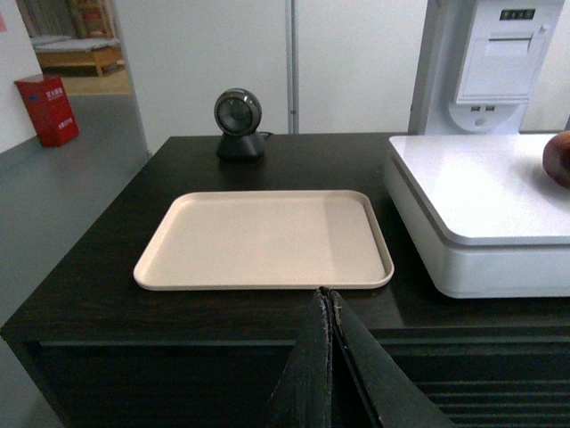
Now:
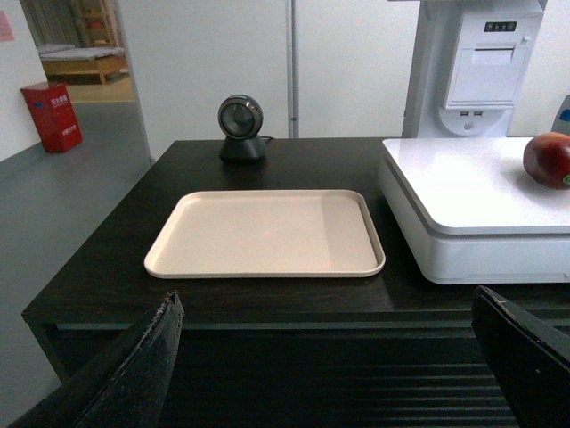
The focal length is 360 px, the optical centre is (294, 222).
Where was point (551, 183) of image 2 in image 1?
out of view
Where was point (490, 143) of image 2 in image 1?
[502, 140]
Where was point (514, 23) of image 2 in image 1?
[532, 11]
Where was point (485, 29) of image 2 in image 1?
[501, 18]
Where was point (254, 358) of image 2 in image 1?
[252, 377]
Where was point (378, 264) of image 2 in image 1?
[386, 274]
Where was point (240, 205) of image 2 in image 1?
[238, 207]
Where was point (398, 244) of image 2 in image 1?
[407, 251]
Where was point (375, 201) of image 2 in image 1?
[381, 203]
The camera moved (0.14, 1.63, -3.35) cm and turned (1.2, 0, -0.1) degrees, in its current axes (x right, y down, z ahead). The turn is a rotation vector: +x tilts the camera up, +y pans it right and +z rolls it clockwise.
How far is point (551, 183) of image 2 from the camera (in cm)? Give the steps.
In image 1: out of view, so can't triangulate
Depth: about 41.1 cm
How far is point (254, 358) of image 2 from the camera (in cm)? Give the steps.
In image 1: (252, 377)
Lens distortion: small
With the camera's turn undone = (252, 377) rotated by (-1.2, 0, 0.1) degrees = (251, 386)
Disparity in y = 386 - 358 = 28 px
Pixels from centre = 386 - 222 = 164 px
Depth = (focal length * move down - pixels from centre * move ahead) / disparity = (360 * 1.63 - 164 * (-3.35)) / 28 = (586.8 - (-549.4)) / 28 = 1136.2 / 28 = 40.6 cm
